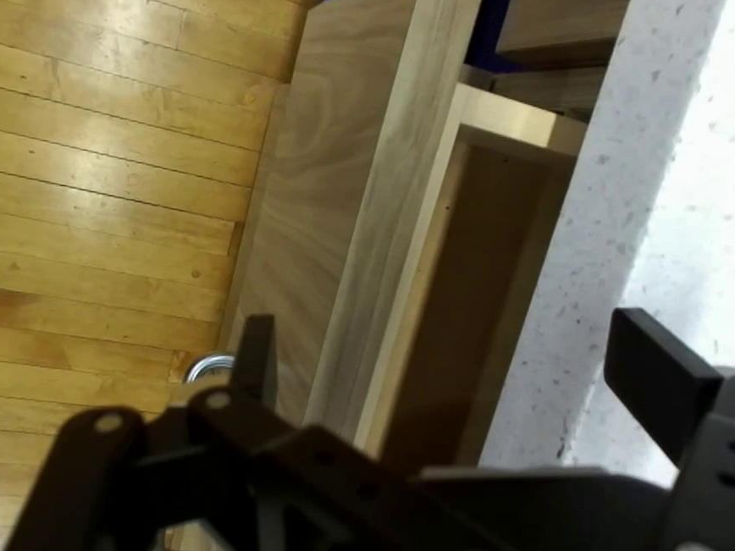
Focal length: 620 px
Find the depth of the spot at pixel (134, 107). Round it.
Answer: About 94 cm.
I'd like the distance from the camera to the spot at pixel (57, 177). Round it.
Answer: About 93 cm.
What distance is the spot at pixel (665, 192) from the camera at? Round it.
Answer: About 17 cm.
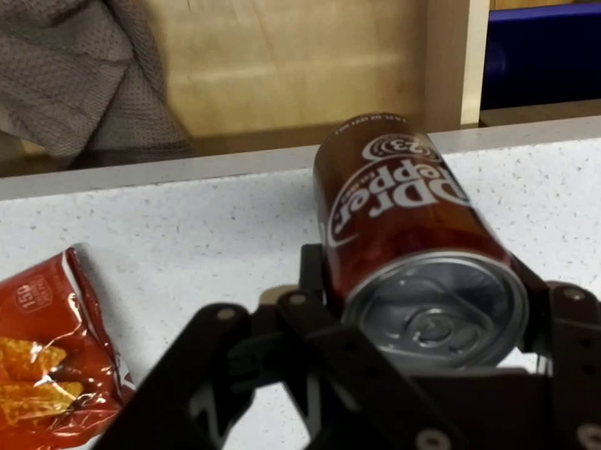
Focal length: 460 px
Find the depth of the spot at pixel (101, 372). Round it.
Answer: About 26 cm.
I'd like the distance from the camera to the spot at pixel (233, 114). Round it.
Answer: About 38 cm.
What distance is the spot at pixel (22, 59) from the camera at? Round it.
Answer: About 32 cm.
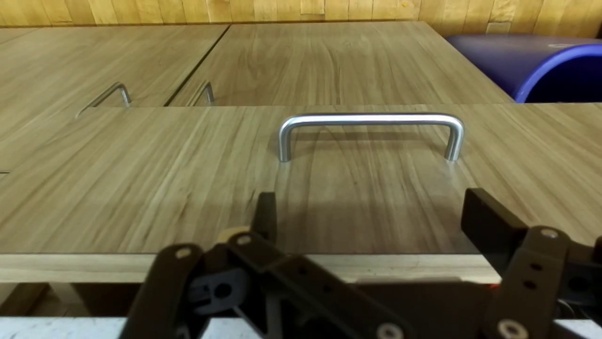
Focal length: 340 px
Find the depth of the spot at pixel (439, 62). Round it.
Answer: About 55 cm.
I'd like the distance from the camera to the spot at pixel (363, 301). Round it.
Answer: About 8 cm.
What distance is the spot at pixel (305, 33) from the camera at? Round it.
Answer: About 71 cm.
